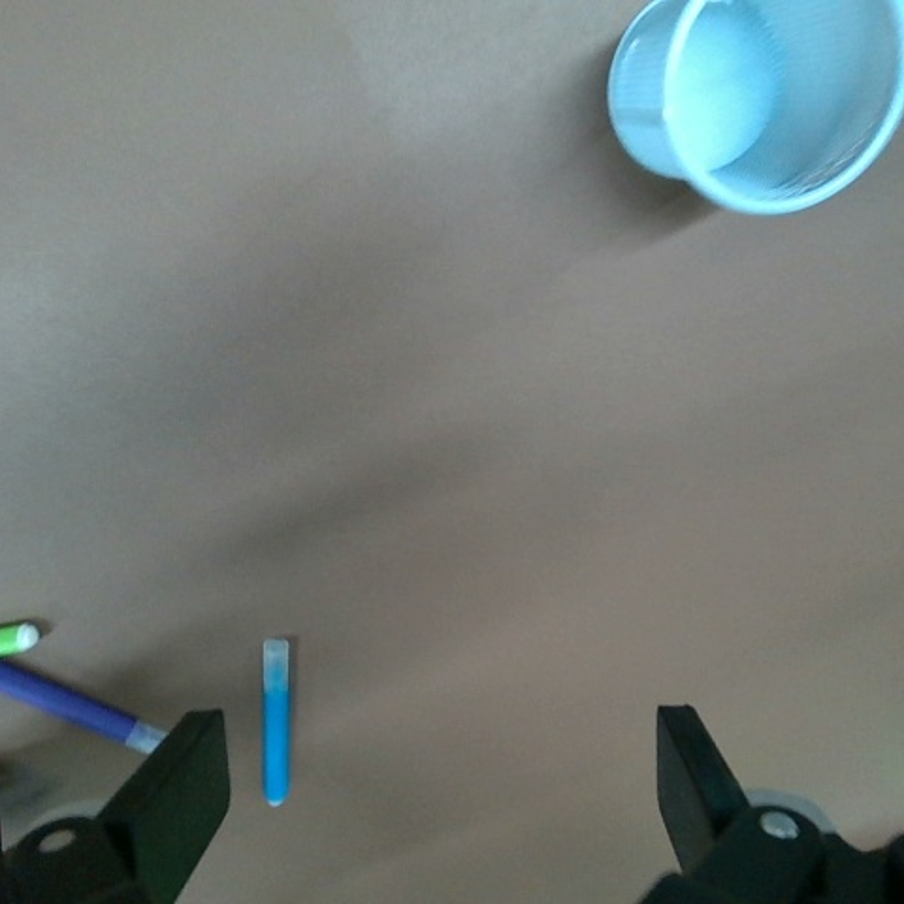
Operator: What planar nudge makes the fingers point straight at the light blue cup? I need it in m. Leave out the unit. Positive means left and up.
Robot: [-0.139, 0.201]
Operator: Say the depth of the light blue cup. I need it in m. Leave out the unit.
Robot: 0.334
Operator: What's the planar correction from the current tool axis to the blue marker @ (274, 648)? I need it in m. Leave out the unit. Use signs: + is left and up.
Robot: [0.121, -0.093]
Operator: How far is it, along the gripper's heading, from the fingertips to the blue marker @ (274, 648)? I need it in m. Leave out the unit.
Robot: 0.279
